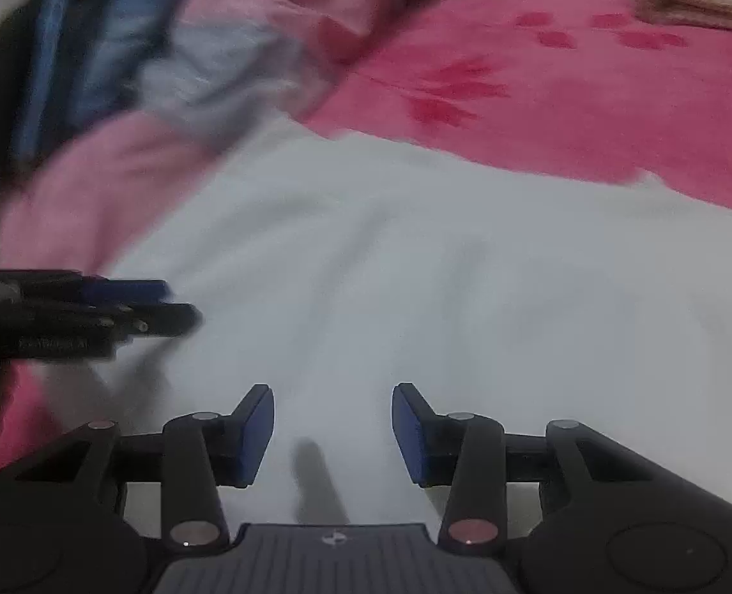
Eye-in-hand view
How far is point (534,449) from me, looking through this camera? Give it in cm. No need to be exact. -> 9 cm
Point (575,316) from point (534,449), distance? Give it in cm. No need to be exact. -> 11 cm
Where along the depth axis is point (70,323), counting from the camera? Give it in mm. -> 192 mm
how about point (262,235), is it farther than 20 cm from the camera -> yep
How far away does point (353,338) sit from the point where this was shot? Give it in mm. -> 223 mm
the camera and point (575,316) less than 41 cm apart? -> yep
